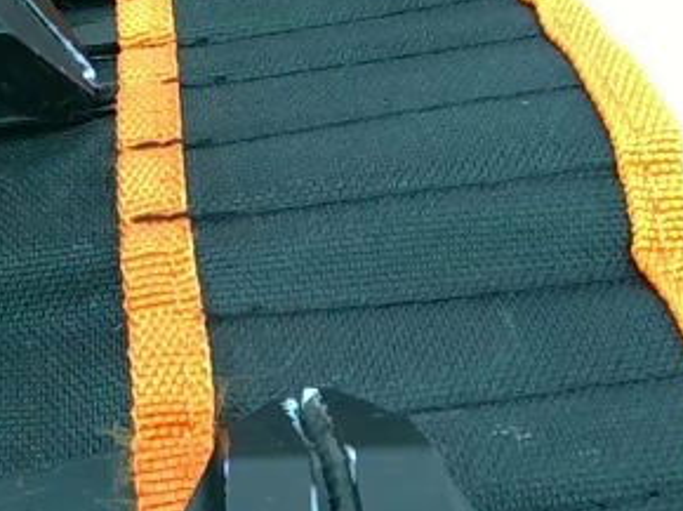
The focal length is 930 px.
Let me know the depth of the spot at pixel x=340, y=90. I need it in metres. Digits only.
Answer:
0.149
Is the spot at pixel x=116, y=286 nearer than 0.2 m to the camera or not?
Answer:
yes
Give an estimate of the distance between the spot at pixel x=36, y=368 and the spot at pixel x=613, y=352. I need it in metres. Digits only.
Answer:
0.072
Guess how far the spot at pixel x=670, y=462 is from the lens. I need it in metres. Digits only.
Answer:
0.105
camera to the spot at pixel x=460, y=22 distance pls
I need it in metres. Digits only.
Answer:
0.162
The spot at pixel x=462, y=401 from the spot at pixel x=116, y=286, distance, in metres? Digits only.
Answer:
0.047
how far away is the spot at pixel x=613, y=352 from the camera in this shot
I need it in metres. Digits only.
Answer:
0.116
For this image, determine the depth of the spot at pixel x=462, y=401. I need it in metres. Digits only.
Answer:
0.109
